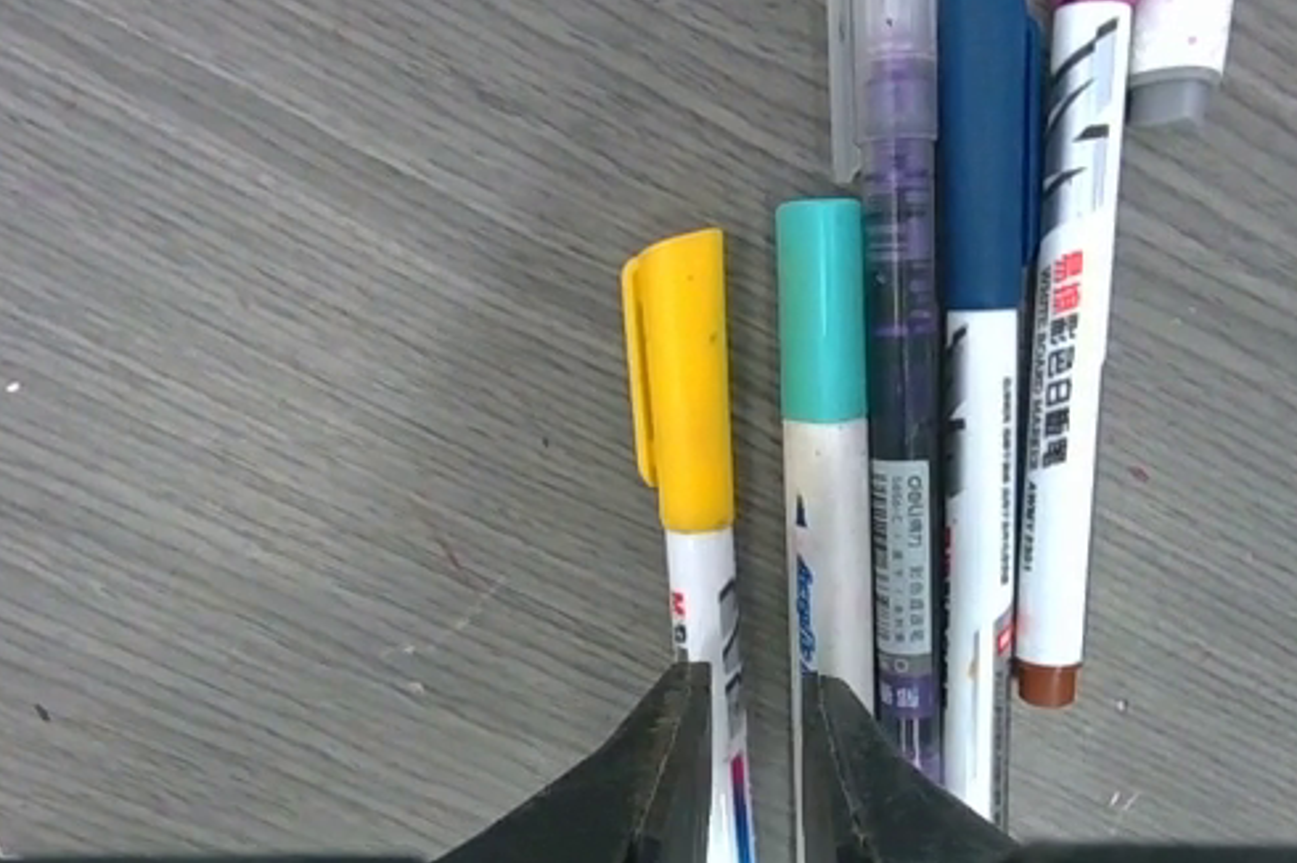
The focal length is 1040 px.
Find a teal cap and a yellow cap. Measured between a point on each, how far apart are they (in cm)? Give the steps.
Teal cap: pixel (821, 255), depth ≈ 14.1 cm
Yellow cap: pixel (673, 281), depth ≈ 14.0 cm
Difference in the image plane ≈ 2.0 cm
Depth difference = 14.1 - 14.0 = 0.1 cm
Total distance = √(difference in the image plane² + depth difference²) = √(2.0² + 0.1²) = 2.0 cm
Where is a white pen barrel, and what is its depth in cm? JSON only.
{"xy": [827, 459], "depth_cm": 14.8}
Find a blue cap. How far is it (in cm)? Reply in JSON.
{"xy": [991, 35], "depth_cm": 13.4}
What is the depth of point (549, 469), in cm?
15.7
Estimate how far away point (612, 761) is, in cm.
10.6
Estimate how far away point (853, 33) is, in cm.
13.8
